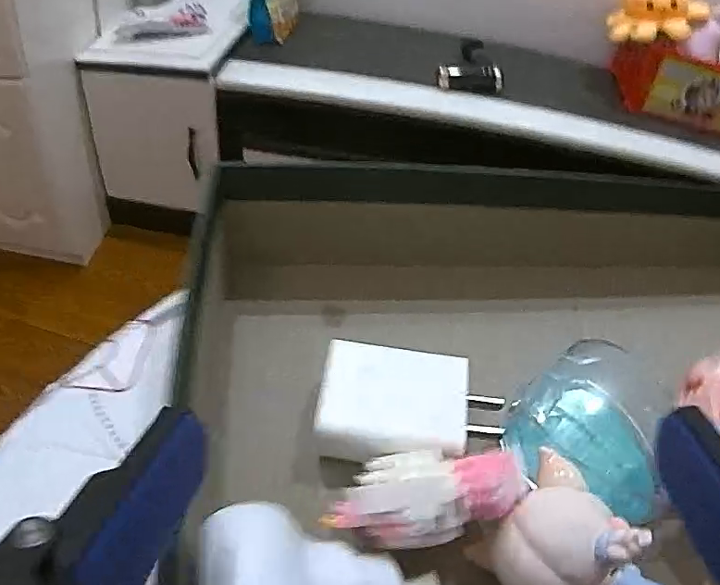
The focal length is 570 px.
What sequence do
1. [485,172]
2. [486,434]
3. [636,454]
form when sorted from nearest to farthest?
[636,454] → [486,434] → [485,172]

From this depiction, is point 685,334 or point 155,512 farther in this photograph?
point 685,334

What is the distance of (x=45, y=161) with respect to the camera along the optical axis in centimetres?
95.8

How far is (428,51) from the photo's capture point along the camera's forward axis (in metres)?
1.106

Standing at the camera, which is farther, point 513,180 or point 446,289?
point 446,289

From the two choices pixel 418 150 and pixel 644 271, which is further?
pixel 418 150

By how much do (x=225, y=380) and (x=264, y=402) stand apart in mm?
17

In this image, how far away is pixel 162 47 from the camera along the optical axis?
0.969m

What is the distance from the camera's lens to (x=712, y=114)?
0.992 m

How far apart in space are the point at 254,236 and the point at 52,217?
104.9cm

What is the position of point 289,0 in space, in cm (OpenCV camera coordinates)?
(-16.0, -59.9, 107.0)

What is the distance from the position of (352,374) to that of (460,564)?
0.247 ft

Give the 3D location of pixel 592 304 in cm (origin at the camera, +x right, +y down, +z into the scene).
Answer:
(11.1, 0.7, 25.9)

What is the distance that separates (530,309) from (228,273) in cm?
13.6

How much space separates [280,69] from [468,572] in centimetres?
99.1

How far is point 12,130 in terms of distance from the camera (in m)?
0.908

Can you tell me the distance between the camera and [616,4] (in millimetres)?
1056

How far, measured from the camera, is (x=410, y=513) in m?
0.151

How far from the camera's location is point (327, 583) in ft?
0.435

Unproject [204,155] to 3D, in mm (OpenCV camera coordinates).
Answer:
(-317, -269, 1093)

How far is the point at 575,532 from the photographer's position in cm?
14.4

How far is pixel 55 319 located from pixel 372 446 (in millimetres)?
1109

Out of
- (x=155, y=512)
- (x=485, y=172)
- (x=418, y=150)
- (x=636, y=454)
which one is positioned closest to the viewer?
(x=155, y=512)
